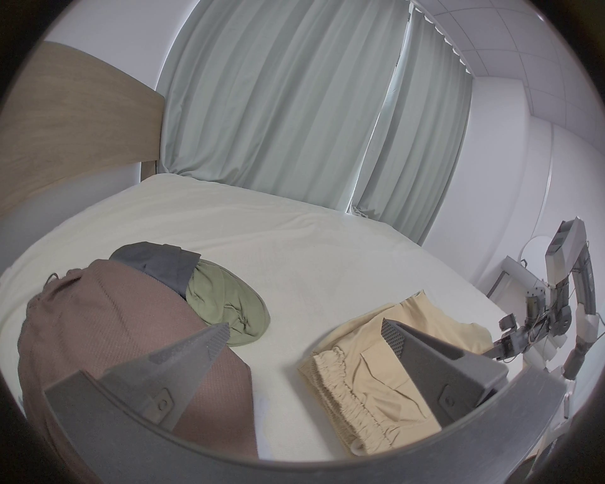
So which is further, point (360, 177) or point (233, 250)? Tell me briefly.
Comparing point (233, 250) and point (360, 177), the more distant object is point (360, 177).
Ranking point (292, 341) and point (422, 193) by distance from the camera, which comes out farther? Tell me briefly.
Of the pair point (292, 341) and point (422, 193), the one farther out is point (422, 193).
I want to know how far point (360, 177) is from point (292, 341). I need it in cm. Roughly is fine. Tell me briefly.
The Euclidean distance from point (360, 177) to point (292, 341) measures 133 centimeters.
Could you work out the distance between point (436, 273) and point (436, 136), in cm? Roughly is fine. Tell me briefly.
Measured point to point, point (436, 273) and point (436, 136) are 152 centimeters apart.
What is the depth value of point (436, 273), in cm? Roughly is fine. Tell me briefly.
From where the picture was taken, point (436, 273) is about 68 centimeters away.
